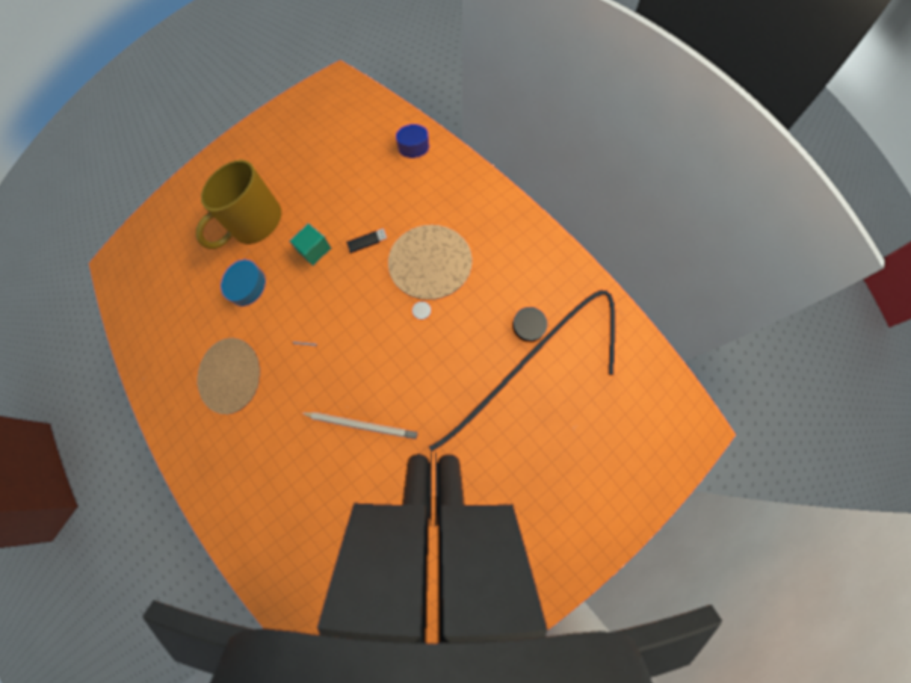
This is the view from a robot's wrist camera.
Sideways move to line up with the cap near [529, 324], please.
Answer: right 100 mm
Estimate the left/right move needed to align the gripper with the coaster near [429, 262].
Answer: left 6 mm
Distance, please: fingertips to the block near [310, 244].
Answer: 356 mm
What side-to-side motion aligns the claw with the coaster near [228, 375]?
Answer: left 244 mm
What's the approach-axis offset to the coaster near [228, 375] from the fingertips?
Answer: 275 mm
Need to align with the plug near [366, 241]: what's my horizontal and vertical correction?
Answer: left 80 mm; up 88 mm
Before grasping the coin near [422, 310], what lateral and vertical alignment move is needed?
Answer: left 14 mm; up 9 mm
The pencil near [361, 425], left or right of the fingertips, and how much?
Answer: left 75 mm
